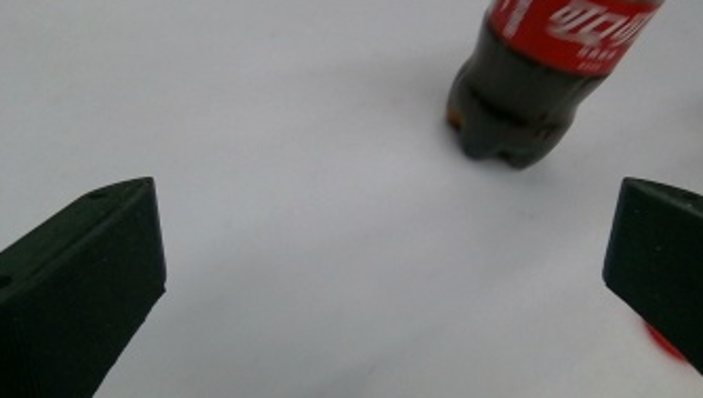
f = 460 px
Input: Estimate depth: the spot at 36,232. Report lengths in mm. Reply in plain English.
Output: Relative to the camera, the spot at 36,232 sits at a depth of 69 mm.
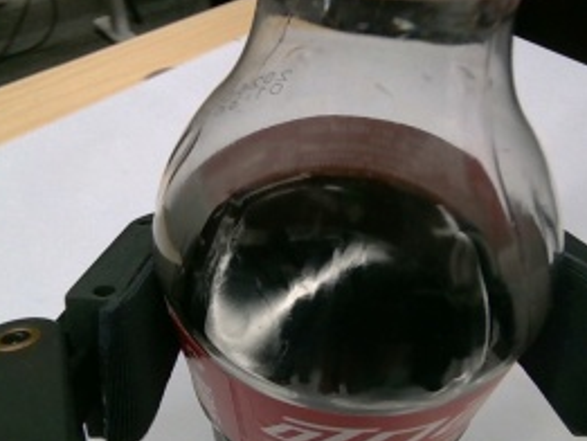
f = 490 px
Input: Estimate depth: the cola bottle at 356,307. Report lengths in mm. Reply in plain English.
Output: Relative to the camera, the cola bottle at 356,307 sits at a depth of 68 mm.
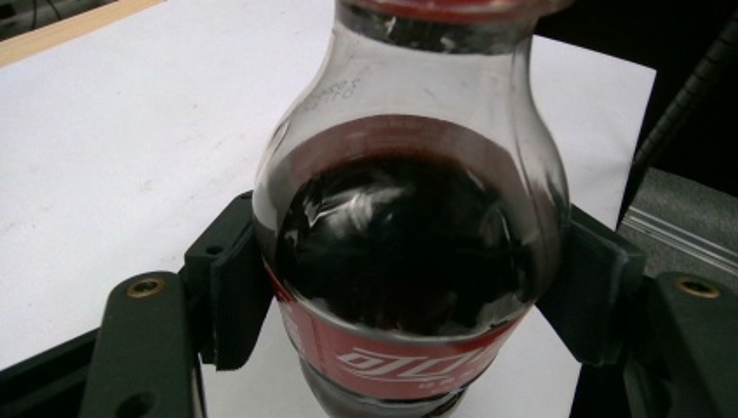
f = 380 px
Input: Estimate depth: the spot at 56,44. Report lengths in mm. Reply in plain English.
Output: Relative to the camera, the spot at 56,44 sits at a depth of 375 mm.
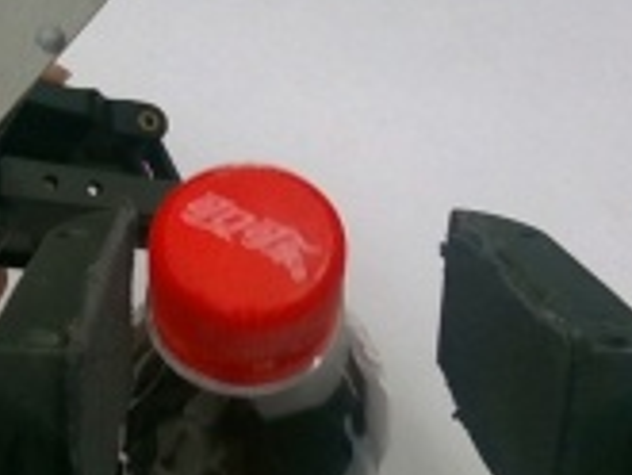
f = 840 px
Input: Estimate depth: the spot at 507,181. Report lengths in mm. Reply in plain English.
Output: Relative to the camera, the spot at 507,181 sits at a depth of 374 mm.
